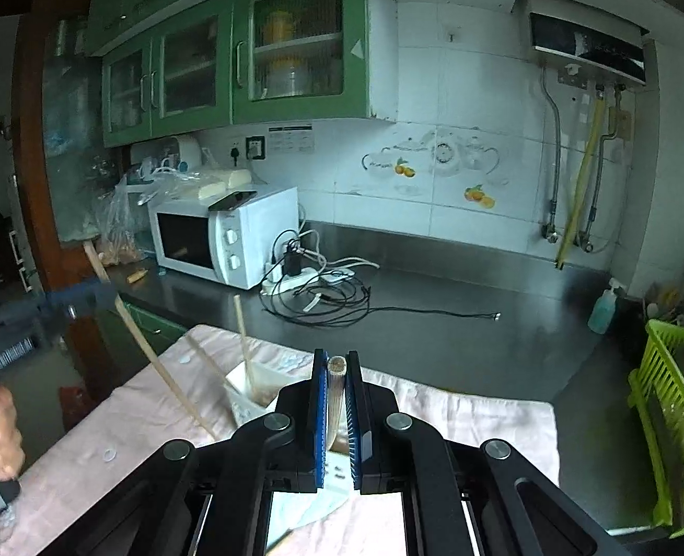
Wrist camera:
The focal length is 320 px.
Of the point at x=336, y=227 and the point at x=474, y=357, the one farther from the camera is the point at x=336, y=227.
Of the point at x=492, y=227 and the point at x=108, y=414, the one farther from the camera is the point at x=492, y=227.
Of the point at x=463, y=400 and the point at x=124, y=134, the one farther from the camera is the point at x=124, y=134.
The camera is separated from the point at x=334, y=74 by 26 in.
